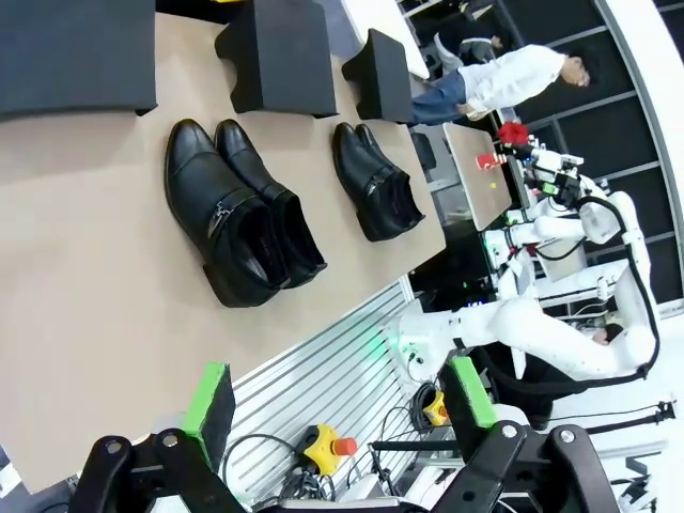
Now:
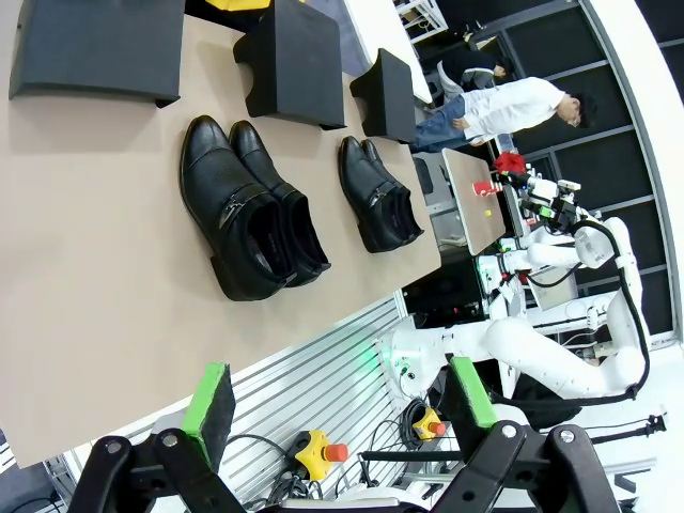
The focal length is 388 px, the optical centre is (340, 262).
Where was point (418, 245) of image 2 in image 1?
[420, 228]
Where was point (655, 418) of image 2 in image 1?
[665, 405]
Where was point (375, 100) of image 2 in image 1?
[368, 83]
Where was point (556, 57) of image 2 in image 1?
[554, 23]
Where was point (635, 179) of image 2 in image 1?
[639, 146]
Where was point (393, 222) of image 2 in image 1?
[393, 210]
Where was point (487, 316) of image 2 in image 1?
[496, 290]
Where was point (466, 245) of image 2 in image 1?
[472, 219]
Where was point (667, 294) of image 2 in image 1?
[676, 261]
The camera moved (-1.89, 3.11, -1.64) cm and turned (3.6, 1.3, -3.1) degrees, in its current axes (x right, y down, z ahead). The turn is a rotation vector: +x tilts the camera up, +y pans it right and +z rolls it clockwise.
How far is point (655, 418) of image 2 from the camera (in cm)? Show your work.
Match in image 1: (665, 405)
Lens distortion: too large to triangulate
Estimated depth ≈ 49.5 cm
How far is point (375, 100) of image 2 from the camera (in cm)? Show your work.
Match in image 1: (368, 83)
Lens distortion: too large to triangulate
Estimated depth ≈ 95.0 cm
